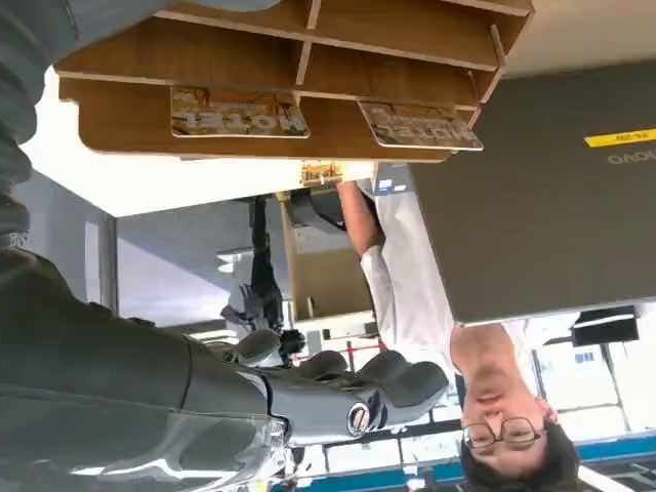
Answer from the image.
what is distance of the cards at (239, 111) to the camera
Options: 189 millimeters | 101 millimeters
189 millimeters
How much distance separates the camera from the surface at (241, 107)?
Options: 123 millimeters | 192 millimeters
192 millimeters
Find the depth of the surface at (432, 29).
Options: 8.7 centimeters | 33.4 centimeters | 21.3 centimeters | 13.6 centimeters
21.3 centimeters
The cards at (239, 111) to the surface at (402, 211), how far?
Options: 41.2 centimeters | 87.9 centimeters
87.9 centimeters
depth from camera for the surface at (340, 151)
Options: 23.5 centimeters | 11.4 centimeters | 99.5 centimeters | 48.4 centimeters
23.5 centimeters
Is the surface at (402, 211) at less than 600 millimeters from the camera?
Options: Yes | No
No
